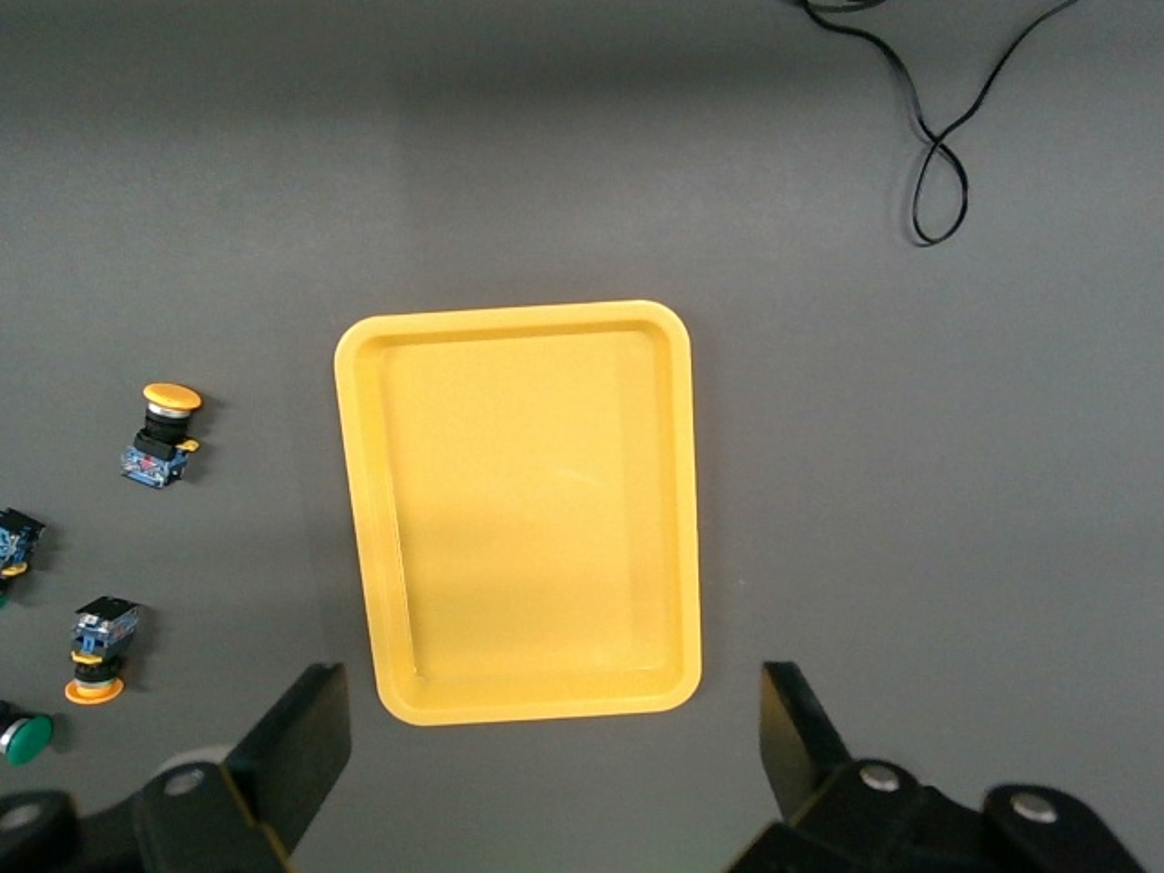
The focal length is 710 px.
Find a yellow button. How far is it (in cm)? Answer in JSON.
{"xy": [168, 395], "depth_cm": 54.0}
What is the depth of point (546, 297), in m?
0.544
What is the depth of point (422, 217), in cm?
53.4
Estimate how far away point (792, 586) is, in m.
0.589
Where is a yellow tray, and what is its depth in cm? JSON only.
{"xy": [519, 444], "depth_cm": 56.4}
